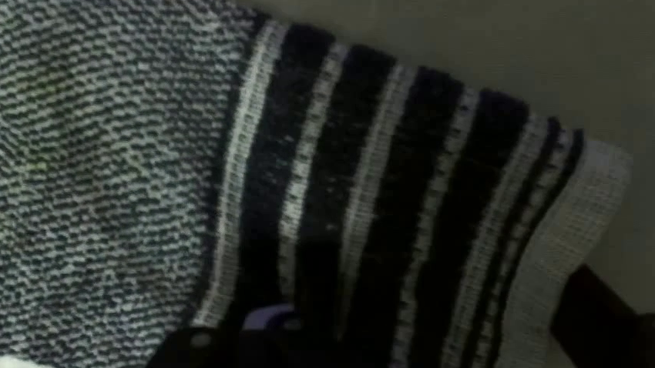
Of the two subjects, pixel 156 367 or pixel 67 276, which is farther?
pixel 67 276

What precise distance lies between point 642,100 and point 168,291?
15.3 centimetres

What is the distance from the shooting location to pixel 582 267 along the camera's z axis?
15.2 centimetres

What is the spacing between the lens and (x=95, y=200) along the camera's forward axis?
0.571ft

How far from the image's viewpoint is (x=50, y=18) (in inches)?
7.03

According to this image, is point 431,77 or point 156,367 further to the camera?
point 431,77

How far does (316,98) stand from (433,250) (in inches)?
2.25

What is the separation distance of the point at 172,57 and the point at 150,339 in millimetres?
86

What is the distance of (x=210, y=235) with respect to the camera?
17.1cm

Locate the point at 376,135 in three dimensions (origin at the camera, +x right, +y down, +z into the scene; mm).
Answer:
(14, -14, 168)

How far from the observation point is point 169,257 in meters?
0.17

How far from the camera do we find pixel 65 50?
17.7 cm

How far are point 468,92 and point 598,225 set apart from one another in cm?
5.4

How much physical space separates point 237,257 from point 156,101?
0.05 m

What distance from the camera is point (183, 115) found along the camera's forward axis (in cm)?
17.2

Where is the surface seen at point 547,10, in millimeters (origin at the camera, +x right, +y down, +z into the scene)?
(66, -52, 172)

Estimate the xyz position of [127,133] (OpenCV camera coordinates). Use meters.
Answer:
(-0.060, -0.015, 0.173)

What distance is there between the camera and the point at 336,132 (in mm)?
169

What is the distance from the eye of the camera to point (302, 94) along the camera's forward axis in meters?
0.17
